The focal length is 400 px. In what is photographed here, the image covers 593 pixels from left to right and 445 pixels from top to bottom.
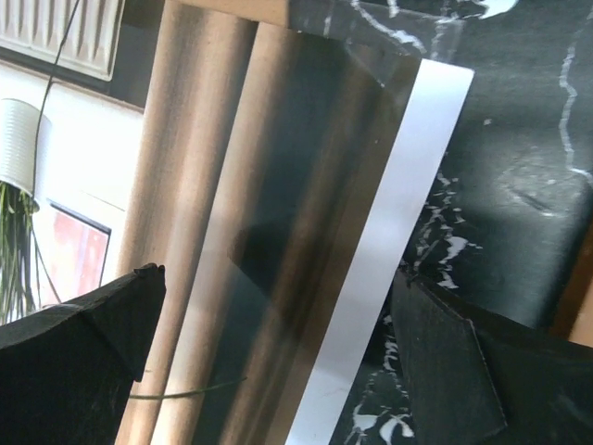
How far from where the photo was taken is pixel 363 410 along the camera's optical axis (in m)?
0.163

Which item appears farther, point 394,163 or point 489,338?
point 394,163

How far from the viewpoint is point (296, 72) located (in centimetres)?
15.6

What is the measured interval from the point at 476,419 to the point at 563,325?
67mm

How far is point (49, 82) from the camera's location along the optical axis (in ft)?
0.646

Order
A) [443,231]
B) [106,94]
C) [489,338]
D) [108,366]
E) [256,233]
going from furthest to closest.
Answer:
[106,94] > [256,233] > [443,231] > [108,366] > [489,338]

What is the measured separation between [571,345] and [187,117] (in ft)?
0.513

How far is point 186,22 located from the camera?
0.169 metres

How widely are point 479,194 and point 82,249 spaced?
0.184 m

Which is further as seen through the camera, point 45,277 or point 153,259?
point 45,277

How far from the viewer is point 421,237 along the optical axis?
0.147 m

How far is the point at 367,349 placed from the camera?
0.159m

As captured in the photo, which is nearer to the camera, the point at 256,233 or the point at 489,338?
the point at 489,338

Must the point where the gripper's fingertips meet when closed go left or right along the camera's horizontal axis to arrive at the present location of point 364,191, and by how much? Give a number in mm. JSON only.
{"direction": "right", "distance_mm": 34}

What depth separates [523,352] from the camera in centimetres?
6.7

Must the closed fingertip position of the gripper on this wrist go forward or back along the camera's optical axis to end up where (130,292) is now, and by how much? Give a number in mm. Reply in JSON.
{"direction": "back", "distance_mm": 32}

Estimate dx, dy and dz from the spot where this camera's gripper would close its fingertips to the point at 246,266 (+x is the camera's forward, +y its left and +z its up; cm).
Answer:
(2.2, 1.2, 0.0)

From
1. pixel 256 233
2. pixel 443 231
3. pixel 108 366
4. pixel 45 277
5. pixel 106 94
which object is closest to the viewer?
pixel 108 366

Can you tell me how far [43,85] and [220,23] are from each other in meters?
0.103

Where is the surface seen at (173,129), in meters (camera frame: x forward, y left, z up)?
(0.178, 0.055, 0.041)

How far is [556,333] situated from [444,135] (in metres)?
0.075

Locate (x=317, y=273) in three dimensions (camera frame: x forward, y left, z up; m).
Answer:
(0.160, -0.008, -0.020)

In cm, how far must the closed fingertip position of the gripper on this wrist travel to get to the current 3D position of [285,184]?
3.7

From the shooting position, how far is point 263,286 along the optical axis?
6.64 inches

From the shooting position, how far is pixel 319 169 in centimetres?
15.6

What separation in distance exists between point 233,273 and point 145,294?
48 mm

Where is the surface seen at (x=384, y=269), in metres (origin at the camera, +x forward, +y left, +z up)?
(0.152, -0.033, -0.018)
